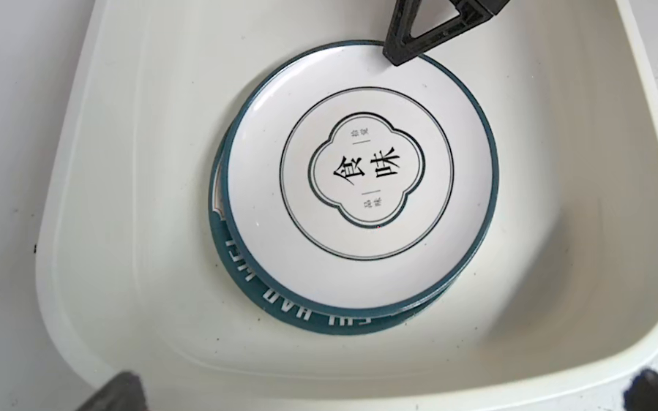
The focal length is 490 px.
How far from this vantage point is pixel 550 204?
1.092 feet

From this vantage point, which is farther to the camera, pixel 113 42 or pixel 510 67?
pixel 510 67

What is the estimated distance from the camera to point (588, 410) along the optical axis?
297 mm

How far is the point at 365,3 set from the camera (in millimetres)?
397

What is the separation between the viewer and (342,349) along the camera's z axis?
1.023 ft

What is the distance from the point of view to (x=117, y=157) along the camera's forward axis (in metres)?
0.307

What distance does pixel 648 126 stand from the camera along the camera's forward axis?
0.845ft

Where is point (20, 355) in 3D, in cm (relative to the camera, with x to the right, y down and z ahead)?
(-17.8, 7.7, 33.2)

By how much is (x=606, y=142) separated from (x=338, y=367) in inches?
8.24

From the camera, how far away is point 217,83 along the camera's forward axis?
37.9 cm

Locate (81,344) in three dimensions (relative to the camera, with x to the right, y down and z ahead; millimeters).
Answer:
(-104, 53, 239)

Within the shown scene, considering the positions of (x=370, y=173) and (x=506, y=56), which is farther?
(x=506, y=56)

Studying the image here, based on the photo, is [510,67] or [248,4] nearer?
[510,67]

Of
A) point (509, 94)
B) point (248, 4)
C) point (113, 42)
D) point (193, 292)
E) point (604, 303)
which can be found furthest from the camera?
point (248, 4)

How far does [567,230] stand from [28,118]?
392 mm

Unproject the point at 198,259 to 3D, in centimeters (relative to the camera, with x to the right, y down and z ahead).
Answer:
(-8.1, 2.9, 33.8)

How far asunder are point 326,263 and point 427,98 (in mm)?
125

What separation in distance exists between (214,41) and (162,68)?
0.165 ft

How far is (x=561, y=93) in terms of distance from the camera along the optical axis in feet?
1.136

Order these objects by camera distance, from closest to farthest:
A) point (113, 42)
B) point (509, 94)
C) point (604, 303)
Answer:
1. point (604, 303)
2. point (113, 42)
3. point (509, 94)

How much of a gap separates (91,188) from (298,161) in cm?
12.2

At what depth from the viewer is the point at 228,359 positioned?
12.35 inches

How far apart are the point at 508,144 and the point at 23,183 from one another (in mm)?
341
